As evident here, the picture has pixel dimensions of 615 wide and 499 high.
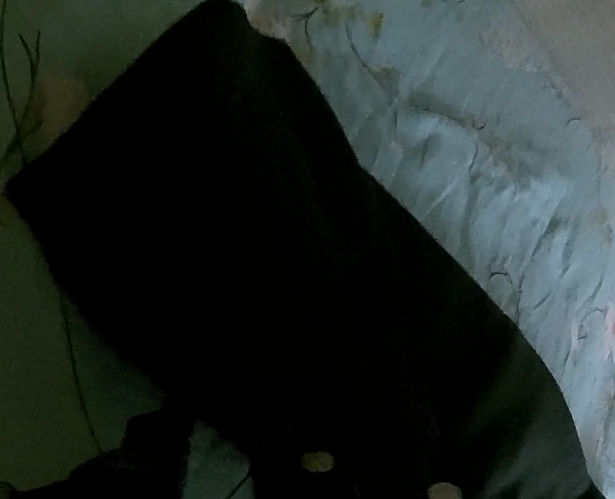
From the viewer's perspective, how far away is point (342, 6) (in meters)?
0.284

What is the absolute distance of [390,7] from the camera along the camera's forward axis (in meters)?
0.319

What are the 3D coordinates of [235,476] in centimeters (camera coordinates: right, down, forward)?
(-2.7, 9.7, 16.0)

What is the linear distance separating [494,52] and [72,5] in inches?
16.68

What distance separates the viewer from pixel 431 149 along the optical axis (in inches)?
11.66

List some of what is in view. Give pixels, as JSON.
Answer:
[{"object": "white striped sheet", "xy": [597, 21]}, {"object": "black pants", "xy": [265, 239]}]

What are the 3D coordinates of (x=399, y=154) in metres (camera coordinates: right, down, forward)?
(0.064, -0.064, 0.276)

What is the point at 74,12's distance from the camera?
162 millimetres

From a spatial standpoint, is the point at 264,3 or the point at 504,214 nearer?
the point at 264,3

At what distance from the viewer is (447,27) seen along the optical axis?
14.30 inches

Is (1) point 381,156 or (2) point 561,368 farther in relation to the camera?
(2) point 561,368

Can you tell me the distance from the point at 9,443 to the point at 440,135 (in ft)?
1.076

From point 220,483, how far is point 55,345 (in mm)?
90

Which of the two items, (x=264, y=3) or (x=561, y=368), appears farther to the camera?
(x=561, y=368)

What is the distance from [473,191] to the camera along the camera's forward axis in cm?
32.0

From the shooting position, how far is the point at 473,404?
0.249m

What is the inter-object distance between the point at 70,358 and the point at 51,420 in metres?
0.025

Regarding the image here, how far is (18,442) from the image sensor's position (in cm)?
11.2
